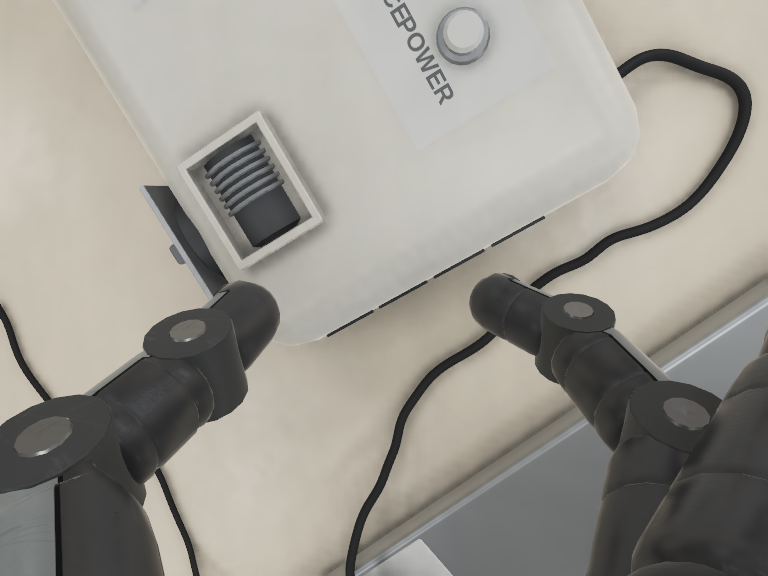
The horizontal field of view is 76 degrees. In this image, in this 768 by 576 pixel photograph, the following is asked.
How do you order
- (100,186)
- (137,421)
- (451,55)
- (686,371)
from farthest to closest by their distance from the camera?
(100,186)
(686,371)
(451,55)
(137,421)

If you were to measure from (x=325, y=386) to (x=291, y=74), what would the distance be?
201 mm

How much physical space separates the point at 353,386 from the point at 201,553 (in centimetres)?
18.5

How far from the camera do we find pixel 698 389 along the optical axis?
0.291 ft

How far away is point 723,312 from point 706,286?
17mm

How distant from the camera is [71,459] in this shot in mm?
80

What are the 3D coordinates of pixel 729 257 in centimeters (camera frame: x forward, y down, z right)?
(29.0, -1.8, 20.3)

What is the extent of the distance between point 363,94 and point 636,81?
0.168 meters

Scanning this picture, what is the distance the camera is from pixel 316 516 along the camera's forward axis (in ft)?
1.172

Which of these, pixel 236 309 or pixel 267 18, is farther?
pixel 267 18

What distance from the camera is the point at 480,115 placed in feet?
0.686

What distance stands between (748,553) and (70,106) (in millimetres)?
392

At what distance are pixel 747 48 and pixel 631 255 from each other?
0.124 meters

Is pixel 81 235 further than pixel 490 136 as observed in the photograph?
Yes

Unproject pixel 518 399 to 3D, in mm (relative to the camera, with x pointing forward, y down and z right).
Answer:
(322, 73, 88)

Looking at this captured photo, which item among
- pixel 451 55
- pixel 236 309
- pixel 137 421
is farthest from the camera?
pixel 451 55

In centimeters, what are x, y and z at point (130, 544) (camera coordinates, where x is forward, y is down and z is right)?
(7.1, 3.7, -3.6)

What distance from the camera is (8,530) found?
0.227 feet

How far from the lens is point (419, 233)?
0.727 ft

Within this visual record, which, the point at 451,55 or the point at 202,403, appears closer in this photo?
the point at 202,403

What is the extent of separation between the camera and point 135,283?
13.38 inches

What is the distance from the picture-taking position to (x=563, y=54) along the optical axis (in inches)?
7.91

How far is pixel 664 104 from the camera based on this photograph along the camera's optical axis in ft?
0.914
